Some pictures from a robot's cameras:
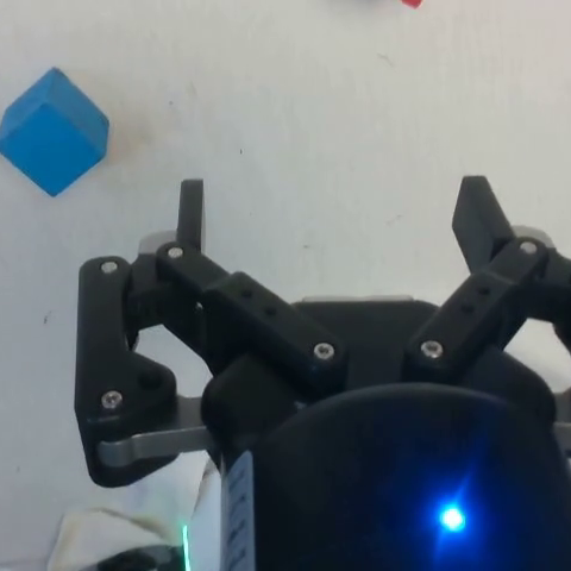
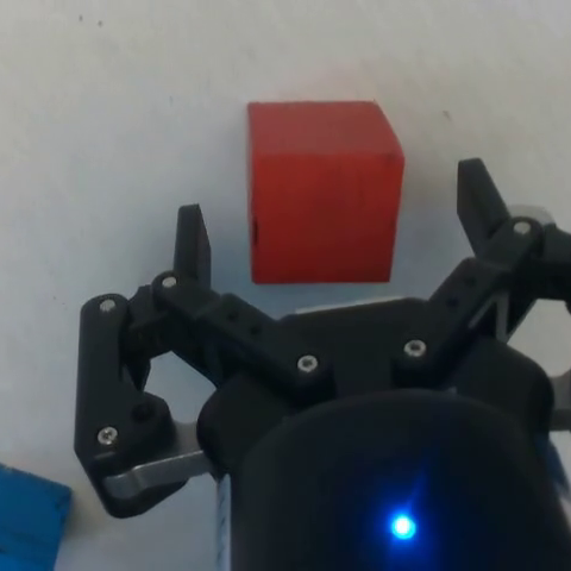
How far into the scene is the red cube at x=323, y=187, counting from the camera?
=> approx. 235 millimeters
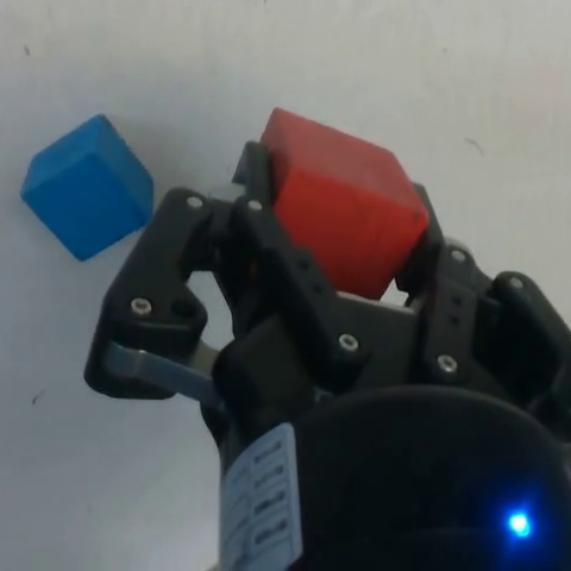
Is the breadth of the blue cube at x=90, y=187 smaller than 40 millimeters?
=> no
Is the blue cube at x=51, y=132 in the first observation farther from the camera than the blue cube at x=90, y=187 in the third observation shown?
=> yes
